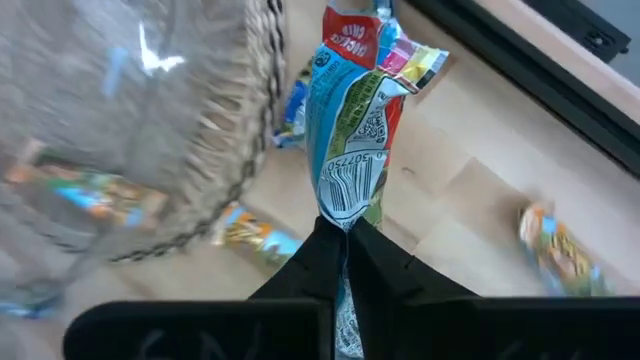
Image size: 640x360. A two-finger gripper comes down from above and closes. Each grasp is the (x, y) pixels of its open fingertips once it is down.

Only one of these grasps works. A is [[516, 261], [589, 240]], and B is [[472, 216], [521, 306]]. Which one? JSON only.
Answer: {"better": "A", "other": "misses"}

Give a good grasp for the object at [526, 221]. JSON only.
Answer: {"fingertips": [[511, 265], [588, 231]]}

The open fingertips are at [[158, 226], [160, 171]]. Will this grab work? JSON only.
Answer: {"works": false, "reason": "off_balance"}

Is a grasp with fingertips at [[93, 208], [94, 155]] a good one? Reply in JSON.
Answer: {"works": true}

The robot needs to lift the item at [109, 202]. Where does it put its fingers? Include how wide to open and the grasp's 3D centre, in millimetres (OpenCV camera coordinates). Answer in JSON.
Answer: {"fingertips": [[115, 149], [120, 235]], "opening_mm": 81, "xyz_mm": [-180, 15, 294]}

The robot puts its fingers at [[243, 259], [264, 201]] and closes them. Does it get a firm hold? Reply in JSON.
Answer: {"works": true}

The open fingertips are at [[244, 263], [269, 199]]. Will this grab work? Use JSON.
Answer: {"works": true}

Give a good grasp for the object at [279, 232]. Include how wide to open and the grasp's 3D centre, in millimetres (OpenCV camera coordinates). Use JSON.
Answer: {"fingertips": [[246, 254], [265, 207]], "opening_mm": 47, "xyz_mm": [-52, 46, 275]}

